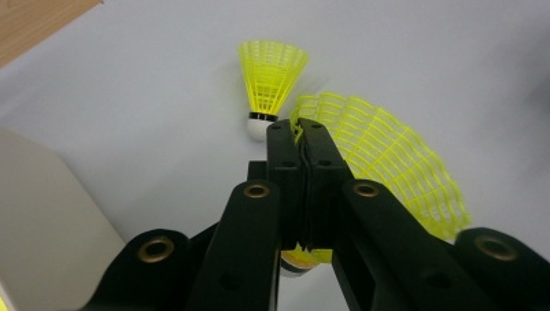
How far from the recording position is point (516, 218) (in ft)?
0.89

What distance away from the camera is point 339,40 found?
31.3cm

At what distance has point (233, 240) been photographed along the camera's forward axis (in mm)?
62

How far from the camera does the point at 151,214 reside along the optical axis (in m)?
0.26

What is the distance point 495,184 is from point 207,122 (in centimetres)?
27.8

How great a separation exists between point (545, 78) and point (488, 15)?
0.292ft

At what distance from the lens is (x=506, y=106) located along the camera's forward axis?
30.0 cm

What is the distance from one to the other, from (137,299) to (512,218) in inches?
12.93

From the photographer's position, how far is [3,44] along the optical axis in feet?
1.00

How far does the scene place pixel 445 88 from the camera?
0.30 metres

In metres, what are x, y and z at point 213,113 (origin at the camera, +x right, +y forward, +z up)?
(-0.059, 0.286, 0.041)

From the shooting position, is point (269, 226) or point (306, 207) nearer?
point (269, 226)

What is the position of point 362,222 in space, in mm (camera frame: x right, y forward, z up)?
(20, 68, -15)

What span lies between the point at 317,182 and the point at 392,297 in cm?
3.9

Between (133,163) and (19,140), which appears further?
(133,163)

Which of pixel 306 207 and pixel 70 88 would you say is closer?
pixel 306 207

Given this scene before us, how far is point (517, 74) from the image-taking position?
0.31 metres
